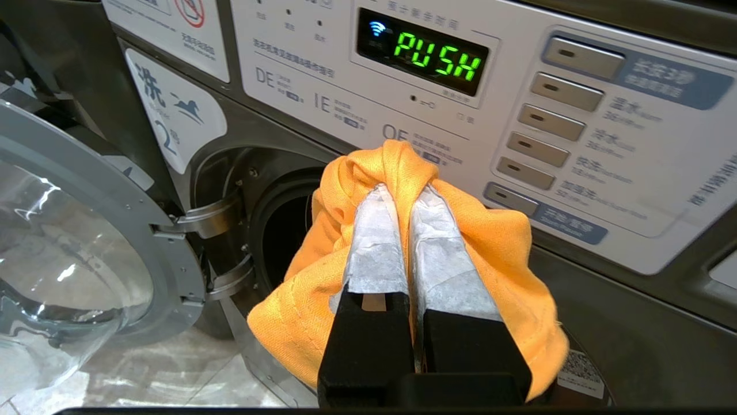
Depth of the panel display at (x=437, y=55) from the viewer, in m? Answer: Around 0.179 m.
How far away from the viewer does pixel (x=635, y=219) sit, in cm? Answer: Around 18.1 cm.
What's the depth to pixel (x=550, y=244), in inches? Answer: Around 8.5 in.
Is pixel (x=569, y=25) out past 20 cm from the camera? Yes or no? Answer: No.
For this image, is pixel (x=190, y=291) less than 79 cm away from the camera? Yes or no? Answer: Yes.
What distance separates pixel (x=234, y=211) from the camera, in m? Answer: Around 0.505 m.
